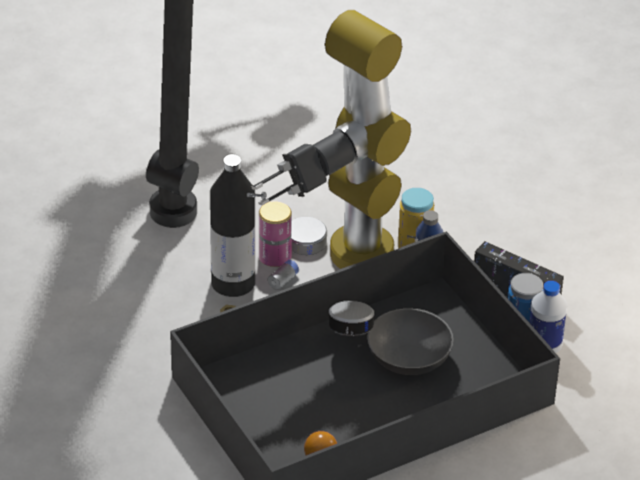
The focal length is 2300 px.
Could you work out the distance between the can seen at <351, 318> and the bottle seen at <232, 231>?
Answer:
0.29 m
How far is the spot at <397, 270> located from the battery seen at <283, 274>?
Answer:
approx 0.23 m
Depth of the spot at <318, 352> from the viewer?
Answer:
I'd estimate 4.38 m.
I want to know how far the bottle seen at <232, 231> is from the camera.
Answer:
Close to 4.38 m.
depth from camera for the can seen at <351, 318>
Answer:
Its depth is about 4.31 m.
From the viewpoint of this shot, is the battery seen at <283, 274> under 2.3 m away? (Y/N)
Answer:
N.
